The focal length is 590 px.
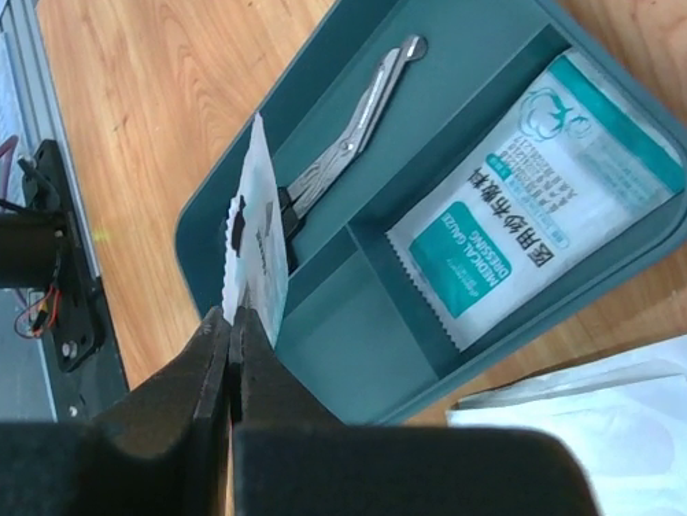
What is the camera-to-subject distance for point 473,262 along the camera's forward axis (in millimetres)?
232

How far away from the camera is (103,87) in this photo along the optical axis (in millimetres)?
439

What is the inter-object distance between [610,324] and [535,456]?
0.190 meters

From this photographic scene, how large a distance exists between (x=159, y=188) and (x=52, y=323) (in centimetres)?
18.2

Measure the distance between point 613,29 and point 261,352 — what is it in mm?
171

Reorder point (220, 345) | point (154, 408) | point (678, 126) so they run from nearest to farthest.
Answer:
point (154, 408), point (220, 345), point (678, 126)

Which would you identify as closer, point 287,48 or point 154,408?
point 154,408

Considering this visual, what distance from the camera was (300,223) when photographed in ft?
0.966

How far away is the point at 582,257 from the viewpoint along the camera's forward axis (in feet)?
0.679

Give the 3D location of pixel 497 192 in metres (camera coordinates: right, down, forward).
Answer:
(0.055, -0.024, 0.226)

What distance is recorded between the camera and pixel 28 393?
520mm

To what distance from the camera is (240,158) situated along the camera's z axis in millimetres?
300

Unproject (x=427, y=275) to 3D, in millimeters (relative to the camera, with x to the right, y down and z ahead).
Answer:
(33, 7, 246)

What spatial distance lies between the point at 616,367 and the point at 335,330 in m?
0.121

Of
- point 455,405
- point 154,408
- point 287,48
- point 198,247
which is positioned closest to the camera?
point 154,408

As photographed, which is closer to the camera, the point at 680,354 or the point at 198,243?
the point at 680,354

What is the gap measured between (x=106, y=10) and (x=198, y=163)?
0.612ft

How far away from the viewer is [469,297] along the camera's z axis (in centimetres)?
23.4

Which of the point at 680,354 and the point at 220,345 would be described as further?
the point at 680,354

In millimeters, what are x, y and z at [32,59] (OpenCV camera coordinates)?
(-305, -195, 535)

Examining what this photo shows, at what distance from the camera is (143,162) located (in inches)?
15.70

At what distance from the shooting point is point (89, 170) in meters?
0.455

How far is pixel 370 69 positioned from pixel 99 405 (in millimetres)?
325
